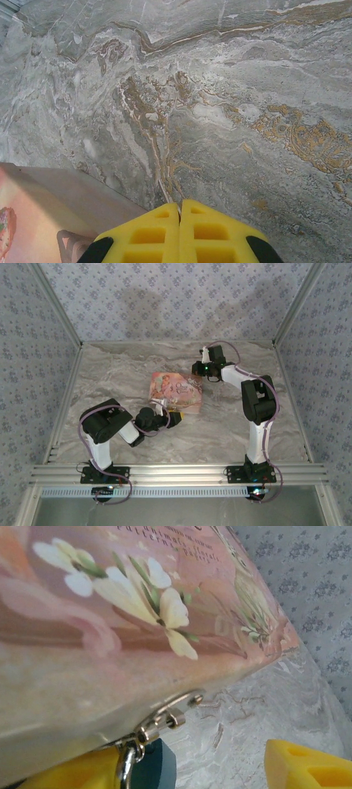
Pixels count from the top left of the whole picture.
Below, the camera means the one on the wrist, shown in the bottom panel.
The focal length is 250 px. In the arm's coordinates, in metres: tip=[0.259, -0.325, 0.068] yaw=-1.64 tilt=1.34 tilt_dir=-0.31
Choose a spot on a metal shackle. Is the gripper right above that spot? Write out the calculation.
Metal shackle: pixel (125, 781)
Where the gripper would land: (122, 786)
Gap right in the picture: about -0.026 m
Gap up in the picture: about -0.015 m
Picture right, in the arm's axes = (cos(yaw), sin(yaw)) = (cos(-1.64), sin(-1.64)) = (-0.069, -0.998)
Picture up, in the arm's axes = (-sin(yaw), cos(yaw)) = (0.998, -0.069)
Move = gap right * picture right + gap up * picture up = -0.026 * (-0.069, -0.998) + (-0.015) * (0.998, -0.069) = (-0.013, 0.027) m
Target = tip + move = (0.259, -0.325) + (-0.013, 0.027) = (0.246, -0.298) m
Length of the move = sqrt((-0.013)^2 + 0.027^2) = 0.030 m
Lined up (within 0.02 m)? 0.030 >= 0.02, so no
